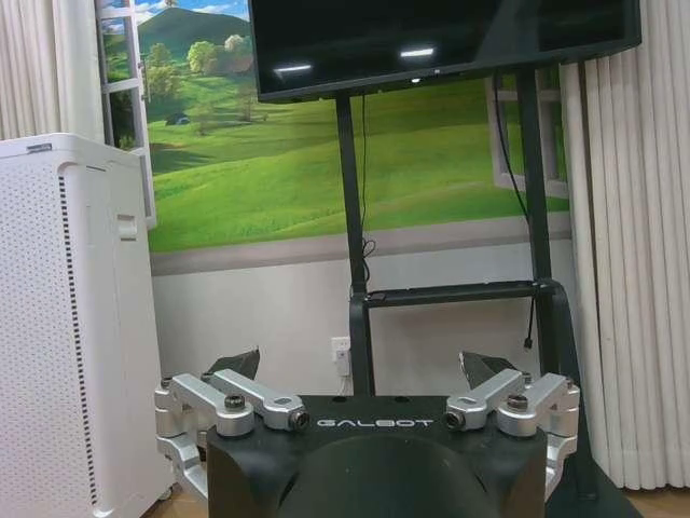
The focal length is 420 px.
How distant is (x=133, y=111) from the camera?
1.520 metres

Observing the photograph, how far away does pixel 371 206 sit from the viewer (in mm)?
1371

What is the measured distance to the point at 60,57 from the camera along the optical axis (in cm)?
139.7

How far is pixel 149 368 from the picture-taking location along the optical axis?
1.221m

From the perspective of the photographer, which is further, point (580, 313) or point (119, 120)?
point (119, 120)

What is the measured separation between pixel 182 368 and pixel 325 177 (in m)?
0.859

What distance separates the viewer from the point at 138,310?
3.922 feet

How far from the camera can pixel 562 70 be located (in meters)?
1.146

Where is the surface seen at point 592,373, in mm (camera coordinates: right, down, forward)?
(685, 304, 1134)

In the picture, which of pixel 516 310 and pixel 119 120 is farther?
pixel 119 120

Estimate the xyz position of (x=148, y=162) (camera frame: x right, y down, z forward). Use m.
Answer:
(-0.693, -0.360, 1.516)

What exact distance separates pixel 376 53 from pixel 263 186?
0.571 m

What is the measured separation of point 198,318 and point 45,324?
544 millimetres

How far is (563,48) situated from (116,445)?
4.904 feet

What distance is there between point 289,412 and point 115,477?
3.826 ft

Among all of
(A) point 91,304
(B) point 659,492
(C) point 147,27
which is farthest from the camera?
(C) point 147,27

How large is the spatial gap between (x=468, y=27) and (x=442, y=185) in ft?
1.446

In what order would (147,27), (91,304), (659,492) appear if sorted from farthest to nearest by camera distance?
(147,27) > (659,492) > (91,304)

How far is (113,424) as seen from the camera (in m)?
1.053

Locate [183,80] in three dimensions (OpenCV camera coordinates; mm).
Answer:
(-551, -640, 1476)

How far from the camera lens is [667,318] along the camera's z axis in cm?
108.4

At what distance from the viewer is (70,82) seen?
1.389 meters
